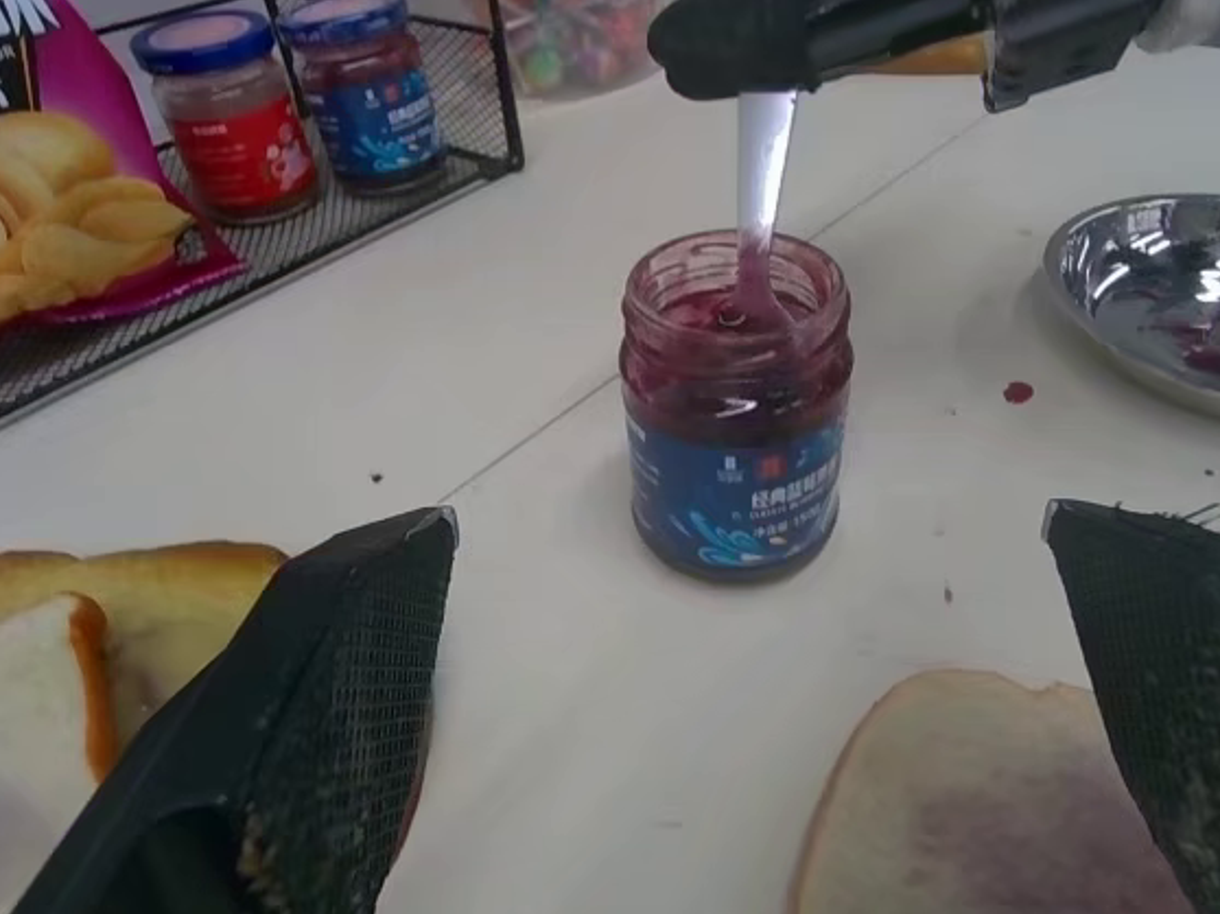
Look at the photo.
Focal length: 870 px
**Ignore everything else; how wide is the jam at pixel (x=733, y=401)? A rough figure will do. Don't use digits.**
five centimetres

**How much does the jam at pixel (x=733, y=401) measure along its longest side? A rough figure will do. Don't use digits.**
nine centimetres

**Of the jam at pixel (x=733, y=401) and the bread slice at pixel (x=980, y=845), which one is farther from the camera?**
the jam

